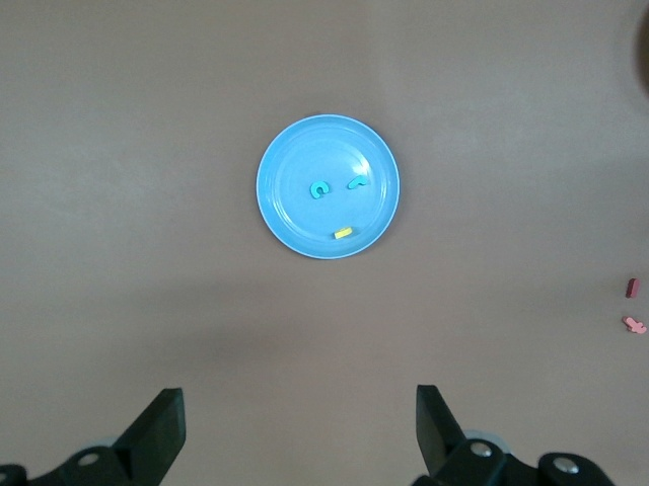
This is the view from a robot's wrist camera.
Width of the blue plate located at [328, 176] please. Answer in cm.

19.7 centimeters.

